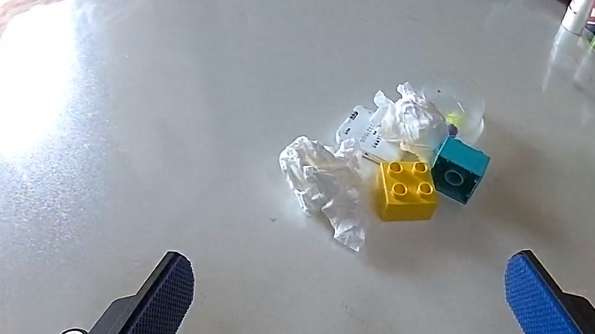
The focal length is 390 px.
From the image, the width of the crumpled tissue at (322, 181) is estimated at 3.7 cm.
From where the picture was taken, the yellow block at (404, 190) is about 22.3 cm away.
End to end, the crumpled tissue at (322, 181) spans about 6.0 cm.
